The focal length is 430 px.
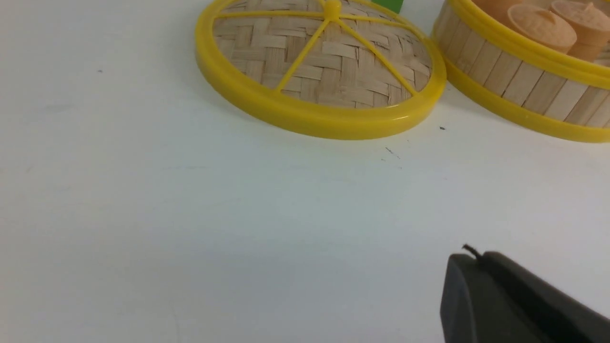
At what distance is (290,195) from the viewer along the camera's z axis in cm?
27.0

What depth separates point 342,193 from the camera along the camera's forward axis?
27.9cm

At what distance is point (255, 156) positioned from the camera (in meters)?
0.29

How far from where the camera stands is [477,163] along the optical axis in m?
0.33

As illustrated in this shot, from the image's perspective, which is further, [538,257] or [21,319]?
[538,257]

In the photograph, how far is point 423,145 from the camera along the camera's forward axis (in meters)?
0.33

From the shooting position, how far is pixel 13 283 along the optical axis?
0.20 metres

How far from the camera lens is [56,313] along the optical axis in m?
0.20

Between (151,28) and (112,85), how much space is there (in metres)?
0.09

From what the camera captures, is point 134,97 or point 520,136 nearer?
point 134,97

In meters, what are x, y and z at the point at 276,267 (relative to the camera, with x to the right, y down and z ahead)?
(-0.017, 0.049, 0.231)

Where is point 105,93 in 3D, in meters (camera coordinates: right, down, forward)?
(-0.143, -0.059, 0.306)

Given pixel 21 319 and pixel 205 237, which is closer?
pixel 21 319

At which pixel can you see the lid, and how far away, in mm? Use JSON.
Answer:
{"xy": [319, 62], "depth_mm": 335}

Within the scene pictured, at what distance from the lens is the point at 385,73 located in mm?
347

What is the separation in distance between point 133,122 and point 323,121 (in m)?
0.13

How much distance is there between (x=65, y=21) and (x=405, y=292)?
1.136ft

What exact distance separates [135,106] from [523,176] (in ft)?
0.95
